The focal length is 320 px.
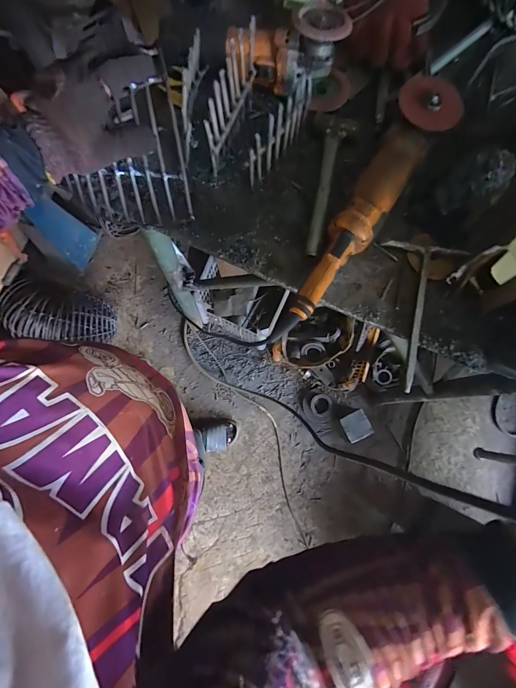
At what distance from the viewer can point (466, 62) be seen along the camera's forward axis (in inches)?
22.53

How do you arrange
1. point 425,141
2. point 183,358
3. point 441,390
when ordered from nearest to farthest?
1. point 425,141
2. point 441,390
3. point 183,358

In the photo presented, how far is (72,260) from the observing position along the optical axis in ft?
4.351

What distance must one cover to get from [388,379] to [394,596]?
106.2 cm

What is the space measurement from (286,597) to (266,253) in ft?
1.314

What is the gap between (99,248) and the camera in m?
1.420

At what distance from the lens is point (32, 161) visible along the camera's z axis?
0.337 meters

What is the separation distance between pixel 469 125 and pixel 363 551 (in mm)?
648

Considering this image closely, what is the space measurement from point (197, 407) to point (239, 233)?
0.927 metres

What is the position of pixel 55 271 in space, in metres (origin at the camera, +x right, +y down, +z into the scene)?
(-0.865, -0.309, 1.357)

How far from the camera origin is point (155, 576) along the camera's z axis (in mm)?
249

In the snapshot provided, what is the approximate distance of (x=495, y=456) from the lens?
1.599 feet

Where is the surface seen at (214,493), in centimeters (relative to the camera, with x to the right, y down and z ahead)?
(-16.8, 57.5, 122.1)

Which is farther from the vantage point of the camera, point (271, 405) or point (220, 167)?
point (271, 405)

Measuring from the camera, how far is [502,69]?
547mm

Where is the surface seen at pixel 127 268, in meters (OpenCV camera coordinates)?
(-0.583, -0.335, 1.423)

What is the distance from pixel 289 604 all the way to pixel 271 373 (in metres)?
1.065

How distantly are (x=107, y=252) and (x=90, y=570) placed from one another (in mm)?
1467

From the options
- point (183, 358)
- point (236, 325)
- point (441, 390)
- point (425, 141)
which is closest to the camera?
point (425, 141)

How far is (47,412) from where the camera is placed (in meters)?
0.252

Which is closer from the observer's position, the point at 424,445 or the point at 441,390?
the point at 441,390

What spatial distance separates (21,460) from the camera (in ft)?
0.709
